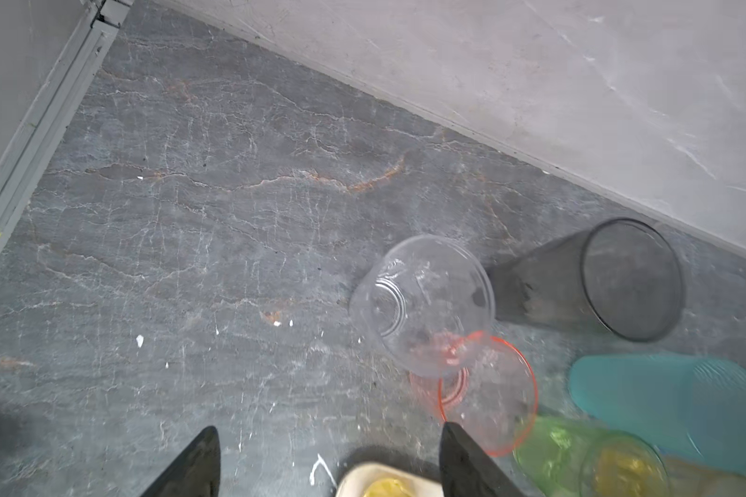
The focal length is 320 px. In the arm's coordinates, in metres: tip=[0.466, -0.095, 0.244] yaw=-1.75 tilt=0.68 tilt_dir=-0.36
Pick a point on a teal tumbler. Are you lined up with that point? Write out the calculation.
Teal tumbler: pixel (687, 401)
Spot straight below the gripper: (298, 371)
Offset right in the picture ≈ 0.289 m
Offset up in the picture ≈ -0.015 m
Picture right, in the arm's axes = (cos(yaw), sin(yaw)) = (cos(-1.75), sin(-1.75)) = (-0.178, -0.984)
Picture up, in the arm's axes = (-sin(yaw), cos(yaw)) = (0.984, -0.178)
Move = offset right × picture right + offset up × picture up = 0.289 × (-0.178, -0.984) + (-0.015) × (0.984, -0.178) = (-0.066, -0.282) m
Target = tip + move = (0.466, -0.095) + (-0.066, -0.282) = (0.400, -0.377) m
Distance to move = √((-0.066)² + (-0.282)²) = 0.290 m
Lined up (within 0.02 m)? 0.290 ≥ 0.02, so no
